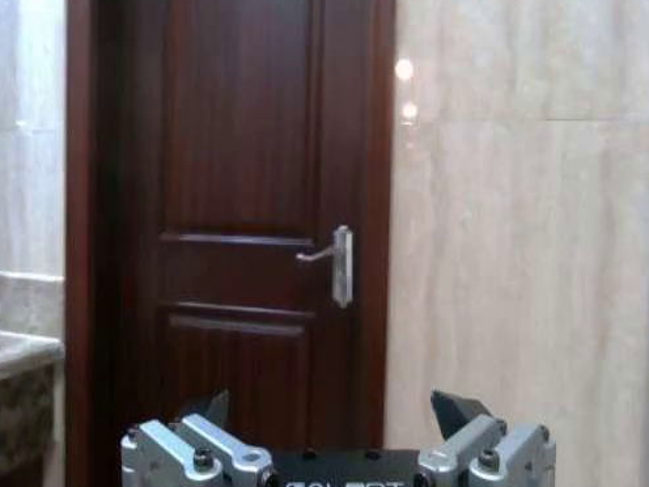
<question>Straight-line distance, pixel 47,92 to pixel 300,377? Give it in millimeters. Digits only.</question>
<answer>863</answer>
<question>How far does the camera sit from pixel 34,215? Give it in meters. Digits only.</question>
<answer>1.091</answer>
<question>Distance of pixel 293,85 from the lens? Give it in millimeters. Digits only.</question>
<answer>1069</answer>
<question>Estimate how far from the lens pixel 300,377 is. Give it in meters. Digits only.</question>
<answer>1.064</answer>
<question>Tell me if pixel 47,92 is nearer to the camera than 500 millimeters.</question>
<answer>no</answer>
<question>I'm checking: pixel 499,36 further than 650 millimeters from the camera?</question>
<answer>yes</answer>
